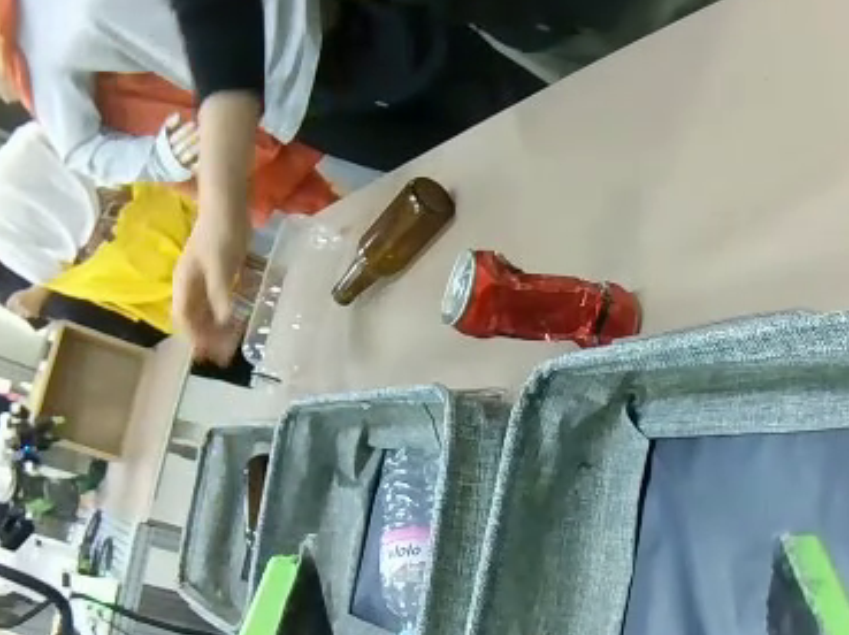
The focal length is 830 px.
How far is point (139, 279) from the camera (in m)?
2.328
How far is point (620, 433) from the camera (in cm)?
50.8
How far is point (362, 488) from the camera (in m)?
0.764
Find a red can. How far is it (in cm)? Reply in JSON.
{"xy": [493, 300], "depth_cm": 50.7}
